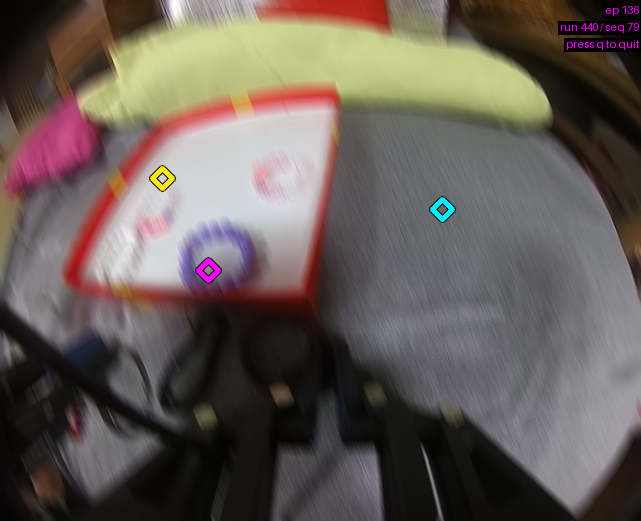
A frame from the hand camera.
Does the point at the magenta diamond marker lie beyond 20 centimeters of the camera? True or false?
False.

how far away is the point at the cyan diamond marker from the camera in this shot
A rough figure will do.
17 centimeters.

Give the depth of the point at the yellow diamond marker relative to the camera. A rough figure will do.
22 centimeters.

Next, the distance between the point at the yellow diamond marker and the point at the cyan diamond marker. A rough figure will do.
28 centimeters.

